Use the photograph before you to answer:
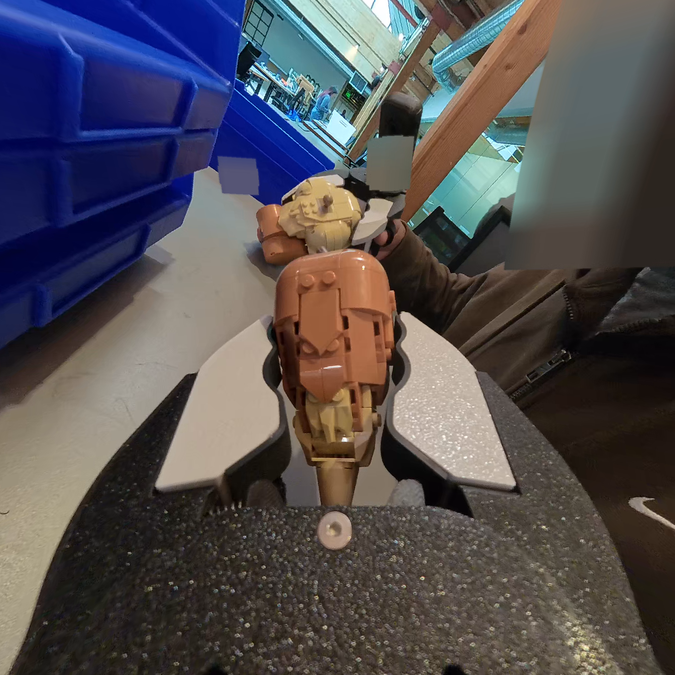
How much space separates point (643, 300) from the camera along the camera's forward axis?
238 millimetres

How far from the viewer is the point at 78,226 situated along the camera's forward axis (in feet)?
0.42

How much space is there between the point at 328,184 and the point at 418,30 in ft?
22.42

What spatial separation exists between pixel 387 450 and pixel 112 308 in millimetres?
186

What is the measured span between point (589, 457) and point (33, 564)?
0.33m

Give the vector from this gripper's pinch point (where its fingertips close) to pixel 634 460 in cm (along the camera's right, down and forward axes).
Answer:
(21.6, 9.8, 6.1)

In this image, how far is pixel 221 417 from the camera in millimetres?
76

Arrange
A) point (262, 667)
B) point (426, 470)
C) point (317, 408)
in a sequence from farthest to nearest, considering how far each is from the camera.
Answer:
point (317, 408) > point (426, 470) > point (262, 667)

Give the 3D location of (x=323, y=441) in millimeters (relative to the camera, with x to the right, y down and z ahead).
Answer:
(-5, 36, 99)

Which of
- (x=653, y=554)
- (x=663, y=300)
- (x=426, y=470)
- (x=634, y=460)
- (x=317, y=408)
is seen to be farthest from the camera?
(x=663, y=300)

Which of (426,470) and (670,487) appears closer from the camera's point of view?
(426,470)

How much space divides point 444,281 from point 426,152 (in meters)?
1.19

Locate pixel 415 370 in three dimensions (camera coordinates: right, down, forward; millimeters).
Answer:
(25, 11, 91)

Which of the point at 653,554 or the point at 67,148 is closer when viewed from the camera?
the point at 67,148

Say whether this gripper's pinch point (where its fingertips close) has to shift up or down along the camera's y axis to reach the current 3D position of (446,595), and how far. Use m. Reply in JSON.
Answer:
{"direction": "down", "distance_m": 0.048}

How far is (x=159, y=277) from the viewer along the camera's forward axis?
0.696ft

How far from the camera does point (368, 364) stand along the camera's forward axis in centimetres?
9.9

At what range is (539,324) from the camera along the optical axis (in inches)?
12.20

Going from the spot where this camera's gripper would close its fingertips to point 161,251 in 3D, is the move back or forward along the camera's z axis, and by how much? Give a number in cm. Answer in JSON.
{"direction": "forward", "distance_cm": 8.9}

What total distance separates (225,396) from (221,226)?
295mm

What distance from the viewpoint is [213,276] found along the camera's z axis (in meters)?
0.25

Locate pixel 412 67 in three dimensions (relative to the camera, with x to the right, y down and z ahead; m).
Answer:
(1.222, -4.378, 4.589)

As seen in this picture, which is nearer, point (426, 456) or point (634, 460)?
point (426, 456)

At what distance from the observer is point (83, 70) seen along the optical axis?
0.07 metres

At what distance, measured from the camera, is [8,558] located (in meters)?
0.09

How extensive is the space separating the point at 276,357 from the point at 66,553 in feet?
0.22

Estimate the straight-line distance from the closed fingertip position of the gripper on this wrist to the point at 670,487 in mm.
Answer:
246
